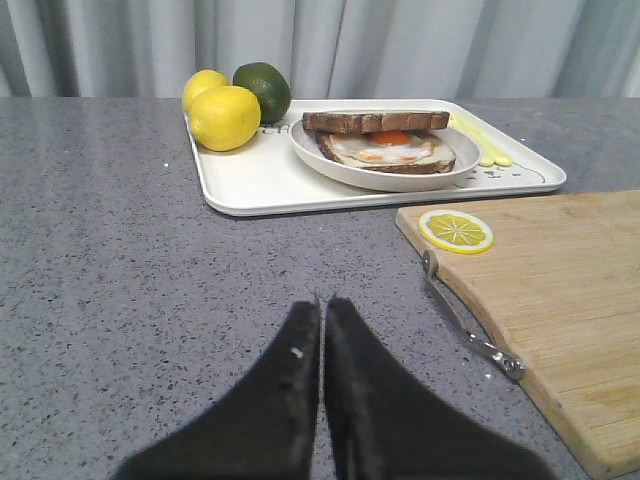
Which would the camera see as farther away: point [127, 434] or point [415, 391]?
Point [127, 434].
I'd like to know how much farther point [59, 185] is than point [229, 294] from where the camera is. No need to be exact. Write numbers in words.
Four inches.
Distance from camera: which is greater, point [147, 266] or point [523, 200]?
Point [523, 200].
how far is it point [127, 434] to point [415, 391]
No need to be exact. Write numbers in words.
Eight inches.
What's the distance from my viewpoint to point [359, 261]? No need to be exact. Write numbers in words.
Fifteen inches.
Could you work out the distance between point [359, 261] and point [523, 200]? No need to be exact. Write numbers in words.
Seven inches.
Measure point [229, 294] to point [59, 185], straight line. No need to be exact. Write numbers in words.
Eight inches.
